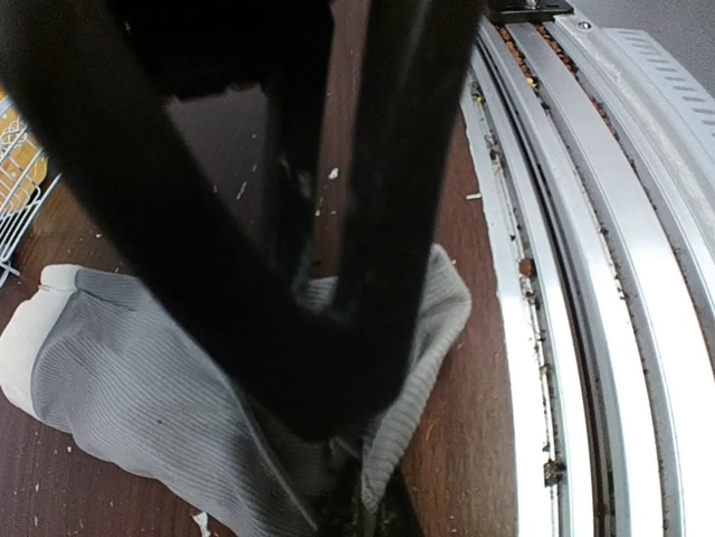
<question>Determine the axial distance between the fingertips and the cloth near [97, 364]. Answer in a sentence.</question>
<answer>The axial distance from the jaws to the cloth is 3.2 cm.</answer>
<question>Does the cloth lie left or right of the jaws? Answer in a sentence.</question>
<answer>The lateral correction needed for the cloth is to the left.</answer>
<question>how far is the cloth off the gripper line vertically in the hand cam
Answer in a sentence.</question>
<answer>In gripper coordinates, the vertical delta from the gripper's pointing axis to the cloth is 0.5 cm up.</answer>
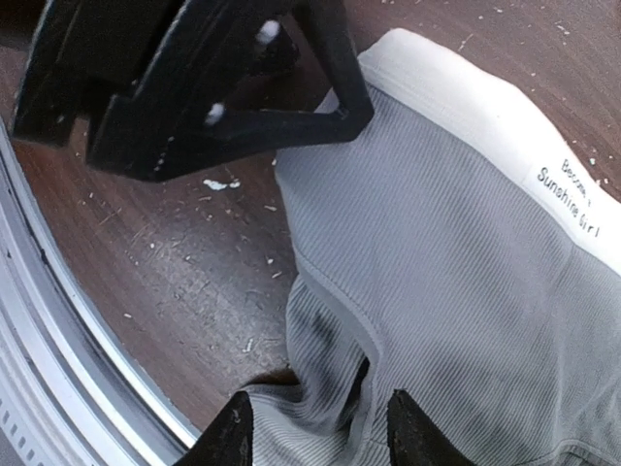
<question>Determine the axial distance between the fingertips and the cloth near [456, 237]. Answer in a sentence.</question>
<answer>The axial distance from the jaws to the cloth near [456, 237] is 5.4 cm.</answer>
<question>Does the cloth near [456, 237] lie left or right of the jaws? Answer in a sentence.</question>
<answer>The lateral correction needed for the cloth near [456, 237] is to the right.</answer>
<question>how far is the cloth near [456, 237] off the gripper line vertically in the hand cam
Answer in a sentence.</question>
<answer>In gripper coordinates, the vertical delta from the gripper's pointing axis to the cloth near [456, 237] is 3.3 cm up.</answer>
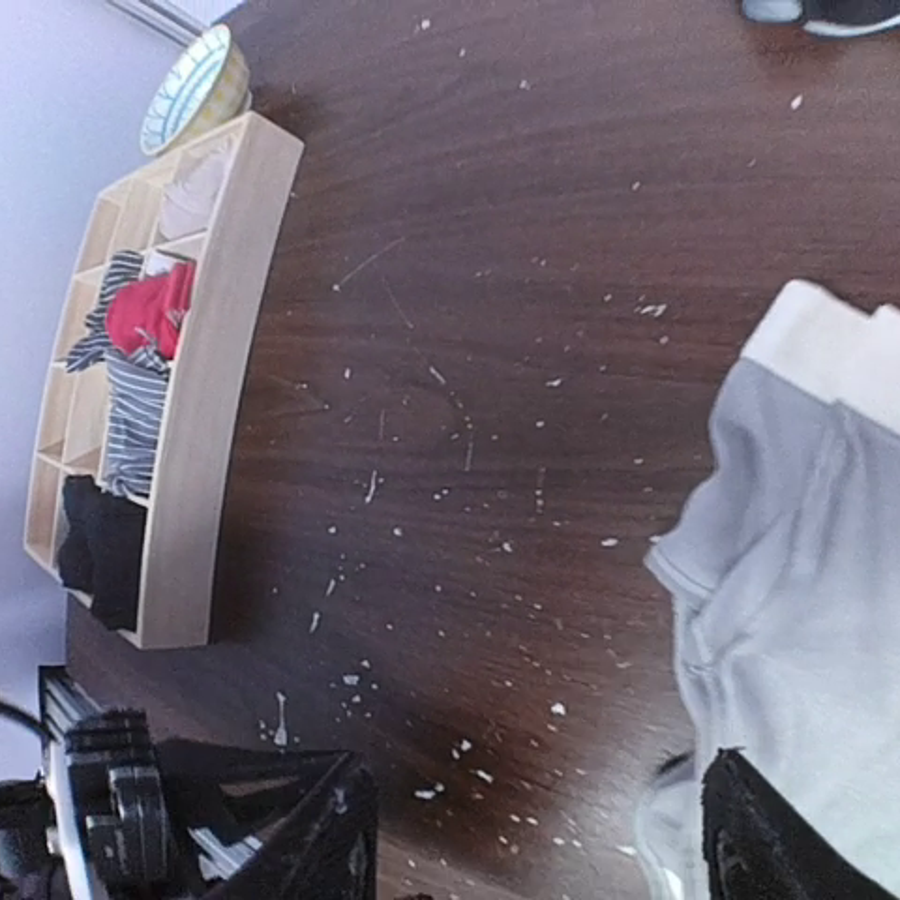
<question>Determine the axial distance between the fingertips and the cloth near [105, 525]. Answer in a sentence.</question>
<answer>The axial distance from the jaws to the cloth near [105, 525] is 22.6 cm.</answer>
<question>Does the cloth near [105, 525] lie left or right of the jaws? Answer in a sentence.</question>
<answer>The lateral correction needed for the cloth near [105, 525] is to the left.</answer>
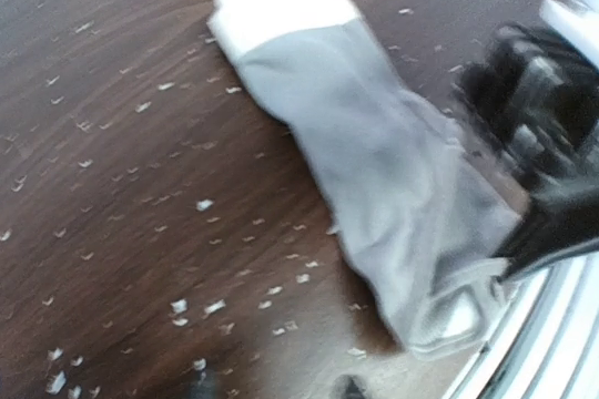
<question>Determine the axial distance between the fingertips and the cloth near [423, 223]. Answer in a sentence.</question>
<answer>The axial distance from the jaws to the cloth near [423, 223] is 8.4 cm.</answer>
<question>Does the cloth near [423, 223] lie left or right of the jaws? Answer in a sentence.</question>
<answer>The lateral correction needed for the cloth near [423, 223] is to the right.</answer>
